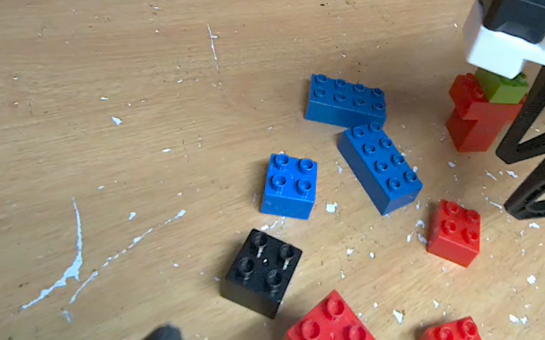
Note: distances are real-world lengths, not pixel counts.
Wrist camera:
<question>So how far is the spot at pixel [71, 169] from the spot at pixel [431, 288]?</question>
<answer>From the spot at pixel [71, 169] to the spot at pixel [431, 288] it is 22.7 centimetres.</answer>
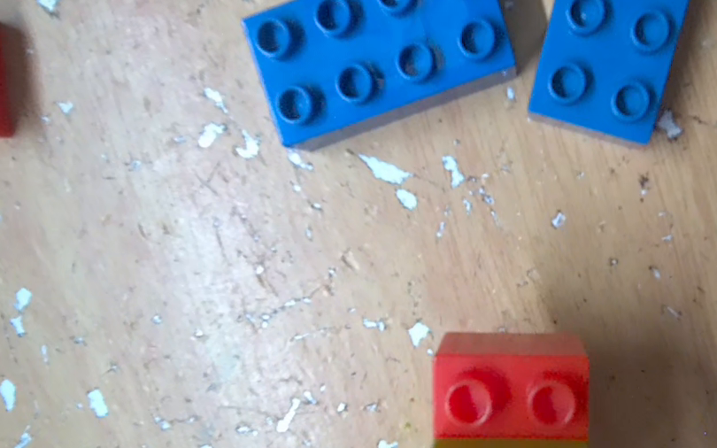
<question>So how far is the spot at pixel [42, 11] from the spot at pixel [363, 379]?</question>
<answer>From the spot at pixel [42, 11] to the spot at pixel [363, 379] it is 13.6 centimetres.</answer>
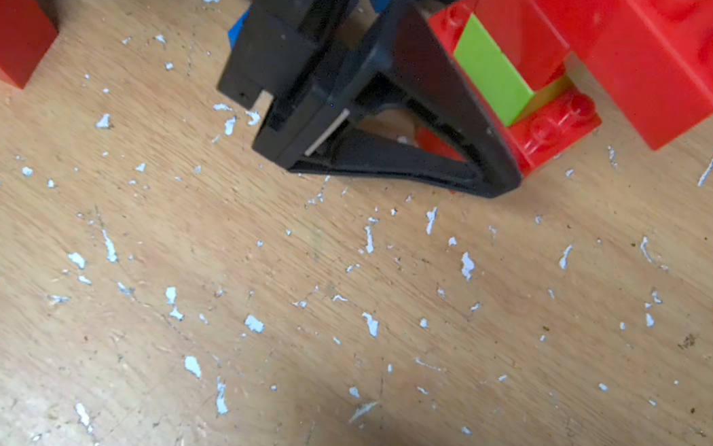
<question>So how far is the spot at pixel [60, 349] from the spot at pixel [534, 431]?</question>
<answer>From the spot at pixel [60, 349] to the spot at pixel [534, 431] it is 19.8 centimetres.</answer>
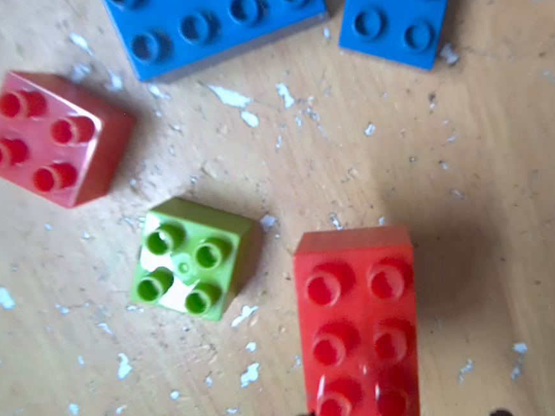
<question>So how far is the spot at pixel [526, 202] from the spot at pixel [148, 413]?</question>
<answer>From the spot at pixel [526, 202] to the spot at pixel [148, 413] it is 17.4 centimetres.</answer>
